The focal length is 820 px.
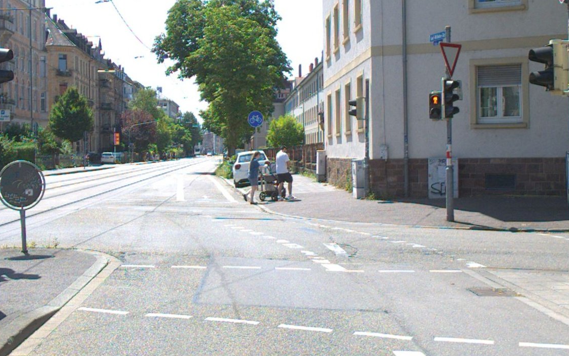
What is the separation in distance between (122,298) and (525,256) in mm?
6337

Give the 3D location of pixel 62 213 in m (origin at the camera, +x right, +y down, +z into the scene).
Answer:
(-5.57, 0.84, 20.34)

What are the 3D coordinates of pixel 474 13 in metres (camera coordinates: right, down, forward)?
(5.16, -4.27, 22.58)

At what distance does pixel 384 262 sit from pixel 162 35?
51.1 meters

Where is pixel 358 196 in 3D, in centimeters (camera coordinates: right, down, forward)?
(214, 52, 2408)

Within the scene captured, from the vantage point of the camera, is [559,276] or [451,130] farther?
[451,130]

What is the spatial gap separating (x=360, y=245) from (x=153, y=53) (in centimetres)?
4883

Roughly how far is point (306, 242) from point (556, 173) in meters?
10.7

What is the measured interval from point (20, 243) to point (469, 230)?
28.7 ft

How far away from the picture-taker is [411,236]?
15130mm

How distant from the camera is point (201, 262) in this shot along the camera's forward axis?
11557 millimetres

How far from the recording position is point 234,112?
51.9m

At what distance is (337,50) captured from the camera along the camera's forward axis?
99.7 feet

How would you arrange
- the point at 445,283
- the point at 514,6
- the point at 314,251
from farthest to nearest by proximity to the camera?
the point at 514,6
the point at 314,251
the point at 445,283

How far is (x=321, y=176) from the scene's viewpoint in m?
34.8

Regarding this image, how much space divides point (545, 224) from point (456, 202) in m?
4.17

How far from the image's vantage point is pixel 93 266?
420 inches

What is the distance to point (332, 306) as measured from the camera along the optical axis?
28.1 feet

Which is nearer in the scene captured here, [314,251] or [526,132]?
[314,251]

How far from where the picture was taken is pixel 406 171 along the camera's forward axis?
912 inches

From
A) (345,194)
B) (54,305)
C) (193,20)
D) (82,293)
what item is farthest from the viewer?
(193,20)

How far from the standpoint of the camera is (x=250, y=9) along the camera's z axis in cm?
6305

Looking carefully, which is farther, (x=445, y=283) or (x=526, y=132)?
(x=526, y=132)
